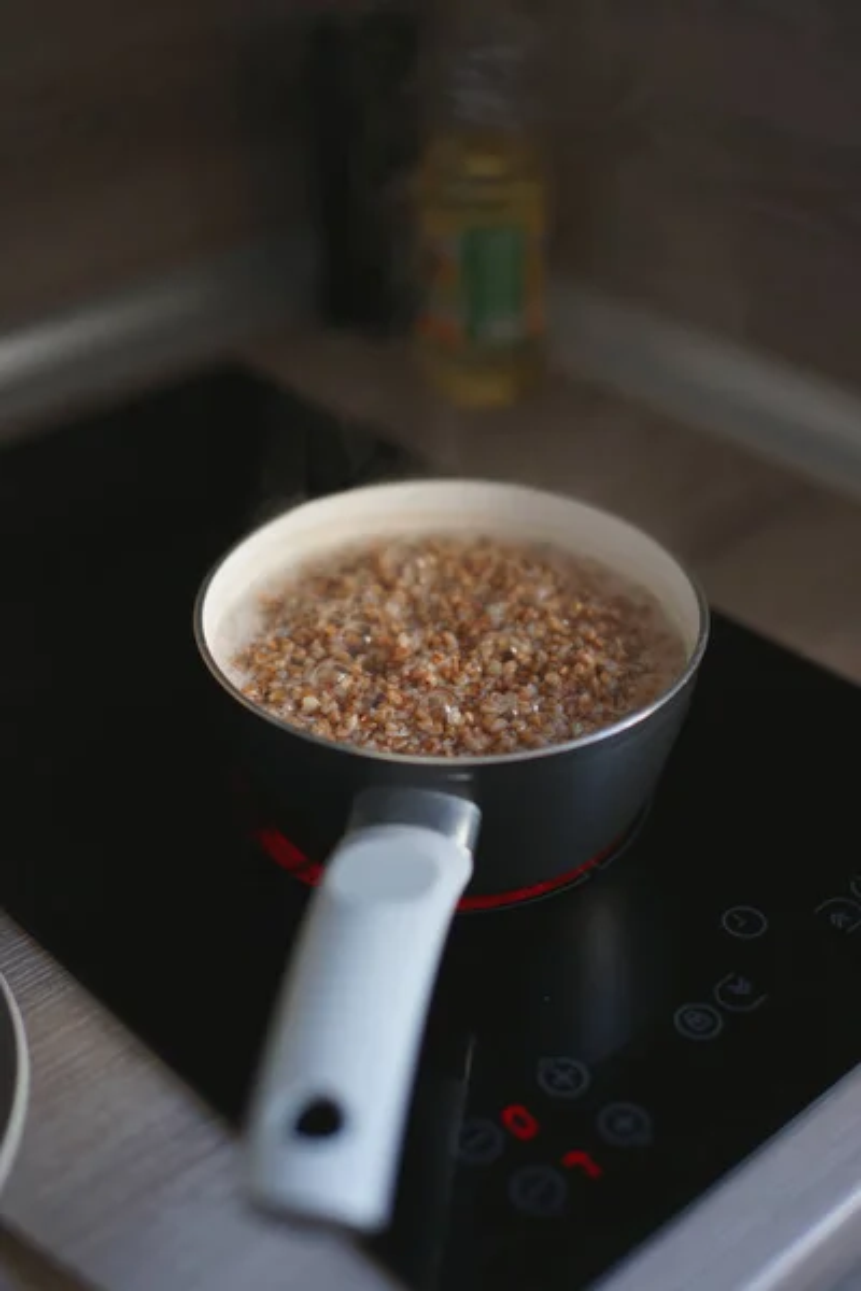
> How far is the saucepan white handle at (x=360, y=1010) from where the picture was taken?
About 67.4 cm from the camera.
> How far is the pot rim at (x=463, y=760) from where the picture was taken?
About 75.4 cm from the camera.
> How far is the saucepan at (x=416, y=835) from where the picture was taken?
About 73.0 cm from the camera.
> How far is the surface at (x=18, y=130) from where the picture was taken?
About 112.8 cm from the camera.
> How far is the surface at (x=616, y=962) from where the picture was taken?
About 82.0 cm from the camera.
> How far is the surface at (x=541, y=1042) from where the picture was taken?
About 78.9 cm from the camera.
